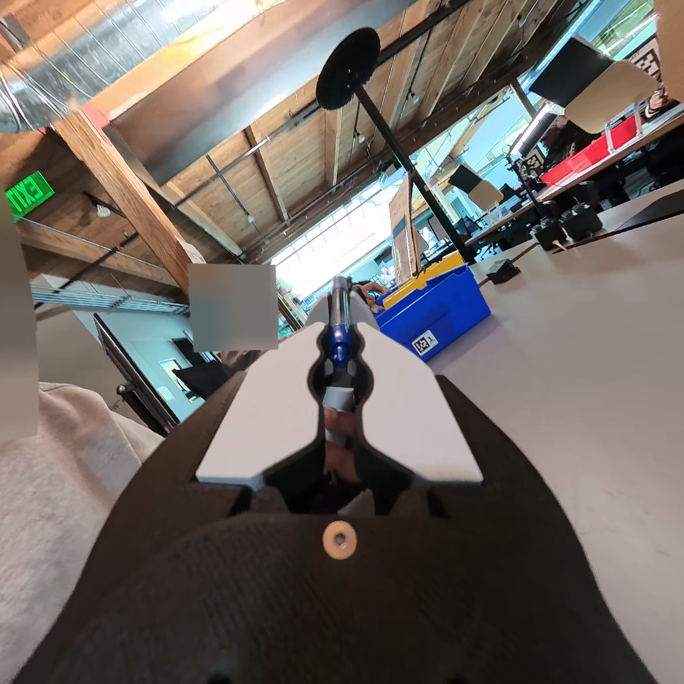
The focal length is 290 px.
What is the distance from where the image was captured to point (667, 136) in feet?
4.28

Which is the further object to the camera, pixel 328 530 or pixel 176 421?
pixel 176 421

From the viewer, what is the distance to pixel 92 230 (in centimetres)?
339.2

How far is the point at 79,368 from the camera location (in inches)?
137.61

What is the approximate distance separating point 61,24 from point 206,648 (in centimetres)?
245.6

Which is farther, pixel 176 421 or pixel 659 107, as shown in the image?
pixel 659 107

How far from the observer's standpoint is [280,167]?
182.02 inches

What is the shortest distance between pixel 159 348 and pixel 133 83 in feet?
12.07

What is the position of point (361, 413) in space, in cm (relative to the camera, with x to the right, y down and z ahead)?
(0.5, 2.0, 8.1)

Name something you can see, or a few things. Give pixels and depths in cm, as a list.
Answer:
- cream fleece sleeve [66, 481]: 27.1 cm

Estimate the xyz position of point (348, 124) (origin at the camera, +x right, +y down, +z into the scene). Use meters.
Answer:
(0.110, -3.624, 4.781)

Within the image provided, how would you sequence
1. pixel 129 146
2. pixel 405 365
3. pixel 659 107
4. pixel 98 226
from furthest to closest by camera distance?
pixel 98 226 → pixel 129 146 → pixel 659 107 → pixel 405 365

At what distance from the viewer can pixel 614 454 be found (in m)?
0.17

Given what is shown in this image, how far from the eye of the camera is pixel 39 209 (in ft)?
9.10

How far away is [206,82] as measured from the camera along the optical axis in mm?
1987

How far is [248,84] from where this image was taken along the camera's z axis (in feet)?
6.59

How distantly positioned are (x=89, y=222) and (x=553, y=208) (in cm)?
438.5

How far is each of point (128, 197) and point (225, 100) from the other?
963mm
